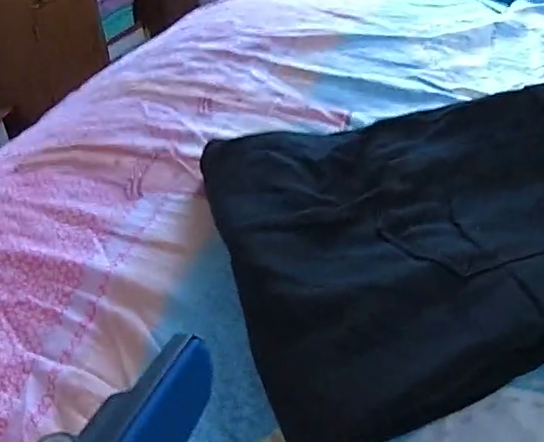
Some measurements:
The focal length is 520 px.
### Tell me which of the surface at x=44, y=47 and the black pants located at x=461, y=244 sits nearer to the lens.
The nearer one is the black pants located at x=461, y=244.

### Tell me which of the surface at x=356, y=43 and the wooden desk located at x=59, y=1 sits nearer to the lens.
The nearer one is the surface at x=356, y=43.

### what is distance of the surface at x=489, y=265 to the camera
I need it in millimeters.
227 millimeters.

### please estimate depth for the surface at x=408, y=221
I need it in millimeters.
Close to 266 millimeters.

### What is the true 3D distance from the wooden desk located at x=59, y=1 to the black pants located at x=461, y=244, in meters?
Estimated: 1.724 meters.

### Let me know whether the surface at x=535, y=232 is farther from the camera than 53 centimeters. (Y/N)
N

